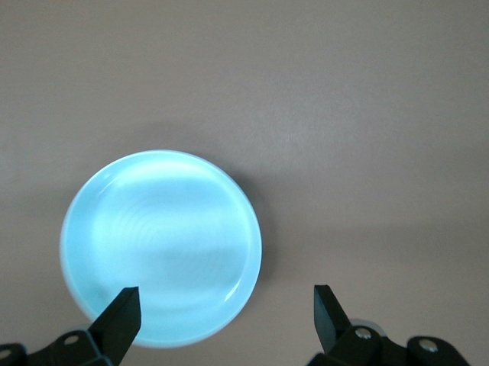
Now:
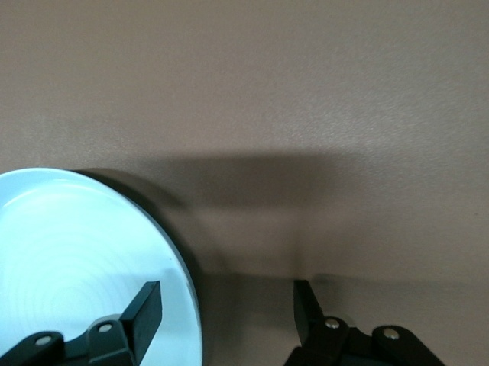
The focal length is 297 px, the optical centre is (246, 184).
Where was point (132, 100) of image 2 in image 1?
[163, 103]
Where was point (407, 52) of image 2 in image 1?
[314, 77]
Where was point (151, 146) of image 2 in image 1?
[177, 130]
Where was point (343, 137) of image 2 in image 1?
[286, 120]
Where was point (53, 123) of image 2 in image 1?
[106, 119]
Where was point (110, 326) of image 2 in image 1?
on the gripper
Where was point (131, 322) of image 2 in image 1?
on the gripper
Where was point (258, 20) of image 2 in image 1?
[237, 58]
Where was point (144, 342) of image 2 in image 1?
on the gripper
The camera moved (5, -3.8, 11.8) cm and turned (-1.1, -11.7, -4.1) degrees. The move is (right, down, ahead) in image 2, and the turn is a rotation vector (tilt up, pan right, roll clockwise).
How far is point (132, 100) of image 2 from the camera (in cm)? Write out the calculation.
Same point in image 1: (163, 103)
Lens distortion: small
With the camera's turn undone = (163, 103) rotated by (1.1, 11.7, 4.1) degrees = (231, 96)
Shift in x = 231 - 132 = 99 px
Pixels from centre = 231 - 246 = -15 px
Depth = (focal length × move right - pixels from centre × move ahead) / shift = (297 × 5 - (-15) × 11.8) / 99 = (1485 - (-177)) / 99 = 1662 / 99 = 16.8 cm
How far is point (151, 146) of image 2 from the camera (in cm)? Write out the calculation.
Same point in image 1: (177, 130)
Lens distortion: small
With the camera's turn undone = (177, 130) rotated by (1.1, 11.7, 4.1) degrees = (243, 123)
Shift in x = 243 - 151 = 92 px
Pixels from centre = 243 - 246 = -3 px
Depth = (focal length × move right - pixels from centre × move ahead) / shift = (297 × 5 - (-3) × 11.8) / 92 = (1485 - (-35.4)) / 92 = 1520.4 / 92 = 16.5 cm
